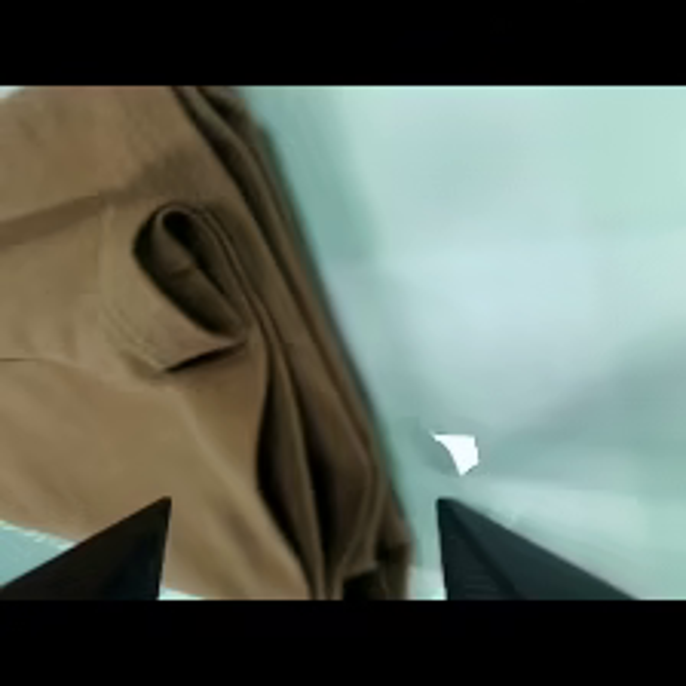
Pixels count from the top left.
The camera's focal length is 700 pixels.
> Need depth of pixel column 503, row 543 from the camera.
16.0 cm
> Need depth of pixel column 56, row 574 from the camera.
14.1 cm
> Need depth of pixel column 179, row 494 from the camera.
24.7 cm
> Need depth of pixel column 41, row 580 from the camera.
13.9 cm
